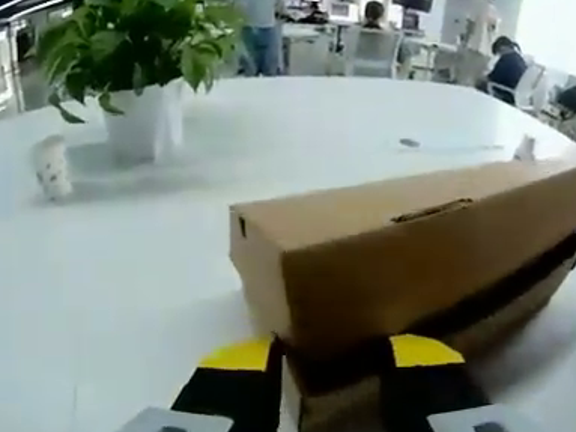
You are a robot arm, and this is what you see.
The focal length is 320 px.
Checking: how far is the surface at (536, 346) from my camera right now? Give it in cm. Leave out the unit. 21.3
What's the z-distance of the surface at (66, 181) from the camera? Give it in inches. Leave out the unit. 16.2
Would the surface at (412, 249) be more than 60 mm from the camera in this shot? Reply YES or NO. YES
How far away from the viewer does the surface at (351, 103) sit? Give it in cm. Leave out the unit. 77.2
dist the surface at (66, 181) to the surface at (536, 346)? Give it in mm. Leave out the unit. 635
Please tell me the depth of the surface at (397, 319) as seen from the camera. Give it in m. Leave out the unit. 0.104
